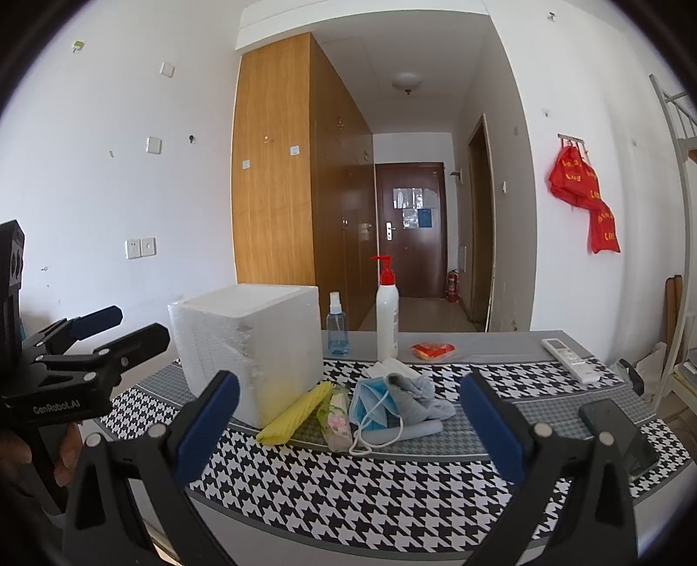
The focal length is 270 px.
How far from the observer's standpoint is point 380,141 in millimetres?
3526

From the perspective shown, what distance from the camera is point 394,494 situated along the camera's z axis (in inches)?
8.15

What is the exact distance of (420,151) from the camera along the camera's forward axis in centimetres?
342.4

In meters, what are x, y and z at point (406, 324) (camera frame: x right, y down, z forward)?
(0.621, 0.306, 2.842)

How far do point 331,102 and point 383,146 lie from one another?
2.073 meters

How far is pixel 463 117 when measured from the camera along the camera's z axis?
2362 millimetres

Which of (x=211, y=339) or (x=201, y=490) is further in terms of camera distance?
(x=211, y=339)

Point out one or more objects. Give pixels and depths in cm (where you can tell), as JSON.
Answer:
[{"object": "phone", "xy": [619, 431]}, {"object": "pump bottle", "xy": [387, 314], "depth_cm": 46.7}, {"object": "floral pouch", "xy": [338, 420], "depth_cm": 28.2}, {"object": "white foam box", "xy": [248, 348], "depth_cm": 28.3}, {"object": "yellow foam net sleeve", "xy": [296, 412]}, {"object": "blue face mask", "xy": [370, 407], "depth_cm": 32.2}]

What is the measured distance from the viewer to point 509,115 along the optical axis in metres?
1.162

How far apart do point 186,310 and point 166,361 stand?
112.6cm

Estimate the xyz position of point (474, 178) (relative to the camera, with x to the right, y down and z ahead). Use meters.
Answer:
(1.308, -1.229, 2.375)

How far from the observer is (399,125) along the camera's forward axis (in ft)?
10.382

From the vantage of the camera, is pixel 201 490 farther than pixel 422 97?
No

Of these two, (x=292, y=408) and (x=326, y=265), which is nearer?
(x=292, y=408)

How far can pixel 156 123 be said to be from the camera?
87.5 centimetres

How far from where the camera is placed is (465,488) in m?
0.198

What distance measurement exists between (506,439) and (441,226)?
392.5cm

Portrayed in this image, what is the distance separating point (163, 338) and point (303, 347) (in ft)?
0.850
